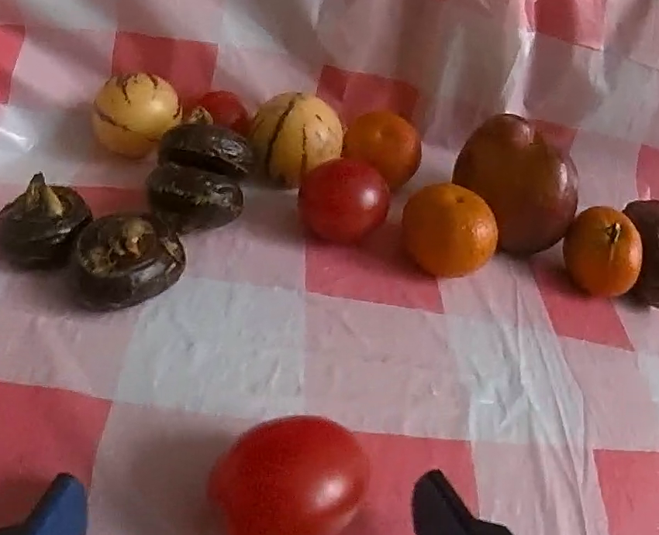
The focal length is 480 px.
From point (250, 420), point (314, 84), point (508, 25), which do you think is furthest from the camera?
point (314, 84)

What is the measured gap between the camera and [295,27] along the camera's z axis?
23.1cm

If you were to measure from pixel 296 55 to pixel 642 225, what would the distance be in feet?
0.683

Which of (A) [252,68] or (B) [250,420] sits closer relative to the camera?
(B) [250,420]

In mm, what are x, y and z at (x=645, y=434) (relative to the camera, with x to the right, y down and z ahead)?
(142, 63, 167)

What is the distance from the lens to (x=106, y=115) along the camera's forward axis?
20.3 cm

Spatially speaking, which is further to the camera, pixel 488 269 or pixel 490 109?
pixel 490 109

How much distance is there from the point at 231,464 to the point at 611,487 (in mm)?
143

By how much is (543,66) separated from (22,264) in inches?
11.17

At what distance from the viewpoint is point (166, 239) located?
15.7 centimetres

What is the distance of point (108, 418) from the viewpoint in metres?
0.123

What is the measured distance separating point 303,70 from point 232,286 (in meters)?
0.141

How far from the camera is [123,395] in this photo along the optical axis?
0.426 feet

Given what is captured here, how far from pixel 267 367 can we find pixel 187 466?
0.043m

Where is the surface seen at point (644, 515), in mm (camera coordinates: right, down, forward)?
(128, 85, 137)

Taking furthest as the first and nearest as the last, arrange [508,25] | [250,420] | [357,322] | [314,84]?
[314,84], [508,25], [357,322], [250,420]

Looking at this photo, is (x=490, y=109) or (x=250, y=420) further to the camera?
(x=490, y=109)

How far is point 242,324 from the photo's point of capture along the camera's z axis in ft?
0.527

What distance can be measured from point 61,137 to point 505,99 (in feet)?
0.804

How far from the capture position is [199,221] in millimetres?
178

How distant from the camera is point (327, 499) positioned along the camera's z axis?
0.313ft

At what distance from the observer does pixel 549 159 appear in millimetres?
208

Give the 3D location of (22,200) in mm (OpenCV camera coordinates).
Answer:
(-116, -31, 157)
